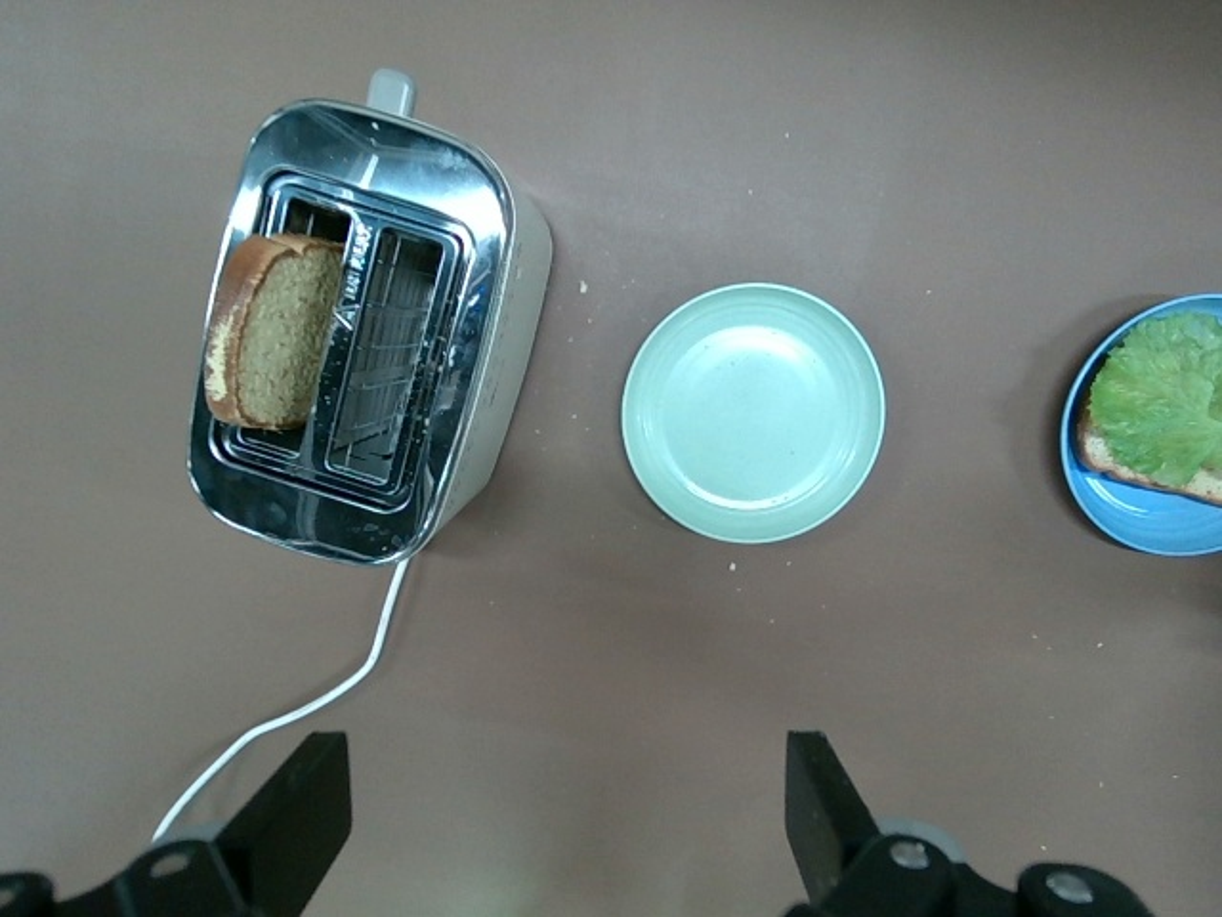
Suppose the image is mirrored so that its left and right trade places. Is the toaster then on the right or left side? Right.
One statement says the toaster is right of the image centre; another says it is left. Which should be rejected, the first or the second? The first.
